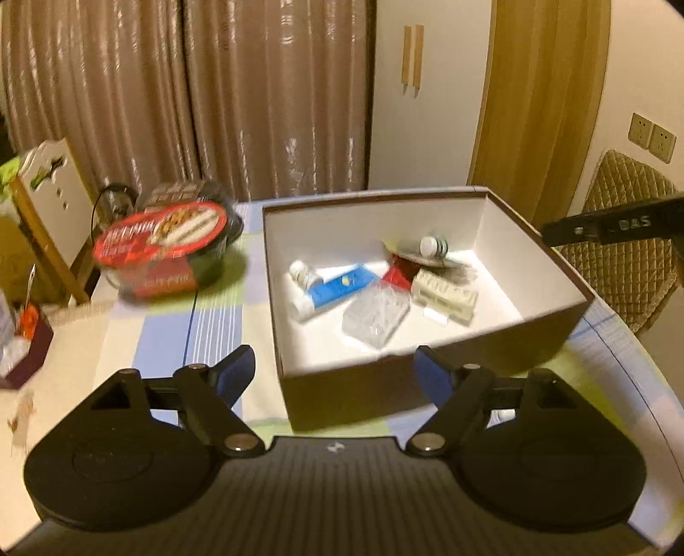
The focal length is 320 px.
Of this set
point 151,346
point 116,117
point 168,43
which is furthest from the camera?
point 116,117

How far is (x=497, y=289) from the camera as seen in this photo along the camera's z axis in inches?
17.44

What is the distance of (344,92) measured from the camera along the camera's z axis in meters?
1.261

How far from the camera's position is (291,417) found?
25.4 cm

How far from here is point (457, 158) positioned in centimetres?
78.6

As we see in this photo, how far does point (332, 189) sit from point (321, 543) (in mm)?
1623

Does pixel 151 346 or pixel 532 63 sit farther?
pixel 532 63

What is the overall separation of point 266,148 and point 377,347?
1.303 metres

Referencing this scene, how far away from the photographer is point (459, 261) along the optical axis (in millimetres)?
491

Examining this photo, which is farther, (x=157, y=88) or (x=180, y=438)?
(x=157, y=88)

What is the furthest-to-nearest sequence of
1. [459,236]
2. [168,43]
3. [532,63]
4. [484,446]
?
[168,43] > [532,63] > [459,236] > [484,446]

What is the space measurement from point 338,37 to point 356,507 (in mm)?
1486

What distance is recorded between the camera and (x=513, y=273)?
0.413 metres

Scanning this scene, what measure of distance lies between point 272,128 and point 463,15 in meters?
1.006

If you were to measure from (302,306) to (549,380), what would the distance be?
12.79 inches

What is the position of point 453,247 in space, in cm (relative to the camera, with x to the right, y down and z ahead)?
(19.4, -4.3, 49.9)

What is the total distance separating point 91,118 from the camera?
3.259 ft

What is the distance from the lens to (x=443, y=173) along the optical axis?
871 millimetres

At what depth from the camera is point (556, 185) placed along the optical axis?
2.694 ft

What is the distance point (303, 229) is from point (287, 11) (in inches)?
46.69

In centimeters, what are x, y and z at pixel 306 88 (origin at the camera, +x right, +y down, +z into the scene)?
(-13.0, -81.4, 123.2)

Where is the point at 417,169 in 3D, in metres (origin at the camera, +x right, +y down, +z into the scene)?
(0.280, -0.356, 1.026)

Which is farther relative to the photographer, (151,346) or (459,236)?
(459,236)
